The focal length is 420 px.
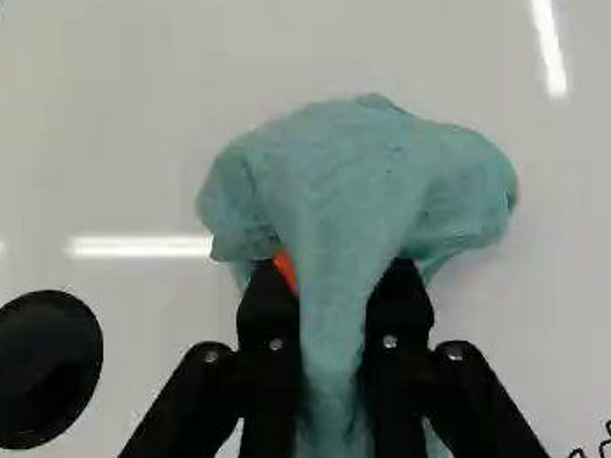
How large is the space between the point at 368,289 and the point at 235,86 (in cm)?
22.6

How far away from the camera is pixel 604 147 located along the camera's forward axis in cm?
26.3

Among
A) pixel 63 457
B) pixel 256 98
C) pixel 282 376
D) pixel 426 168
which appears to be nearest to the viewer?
pixel 282 376

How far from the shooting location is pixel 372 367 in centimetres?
12.8

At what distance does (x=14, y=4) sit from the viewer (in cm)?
35.4

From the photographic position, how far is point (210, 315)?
268 mm

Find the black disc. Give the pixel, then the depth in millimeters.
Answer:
[32,371], 264 millimeters

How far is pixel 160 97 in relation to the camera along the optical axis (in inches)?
12.28

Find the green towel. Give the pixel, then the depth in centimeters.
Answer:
(358, 168), 15.6 centimeters

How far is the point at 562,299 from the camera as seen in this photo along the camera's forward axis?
24.5 cm

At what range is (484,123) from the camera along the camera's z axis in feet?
0.91

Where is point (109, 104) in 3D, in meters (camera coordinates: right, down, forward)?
(-0.149, -0.096, 0.316)

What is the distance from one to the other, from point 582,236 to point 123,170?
0.31 metres

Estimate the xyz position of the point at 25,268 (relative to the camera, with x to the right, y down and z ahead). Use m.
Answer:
(-0.184, 0.024, 0.291)

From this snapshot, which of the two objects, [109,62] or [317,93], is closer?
[317,93]

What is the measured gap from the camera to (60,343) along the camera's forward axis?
269 mm

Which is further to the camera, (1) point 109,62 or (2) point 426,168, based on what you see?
(1) point 109,62

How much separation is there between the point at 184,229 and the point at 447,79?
0.21m

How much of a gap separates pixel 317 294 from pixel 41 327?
0.22 meters
